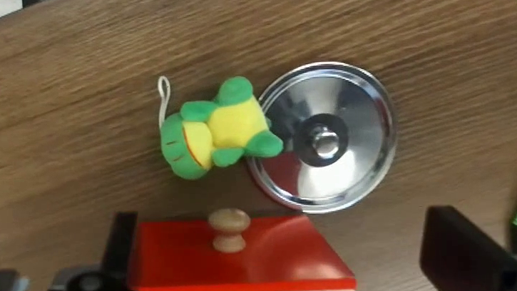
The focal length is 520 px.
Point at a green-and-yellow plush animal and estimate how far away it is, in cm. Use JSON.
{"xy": [215, 132], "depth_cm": 29.5}
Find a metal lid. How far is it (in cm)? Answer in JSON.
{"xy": [326, 107], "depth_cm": 31.9}
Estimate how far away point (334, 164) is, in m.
0.33
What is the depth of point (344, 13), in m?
0.31
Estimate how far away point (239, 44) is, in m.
0.31
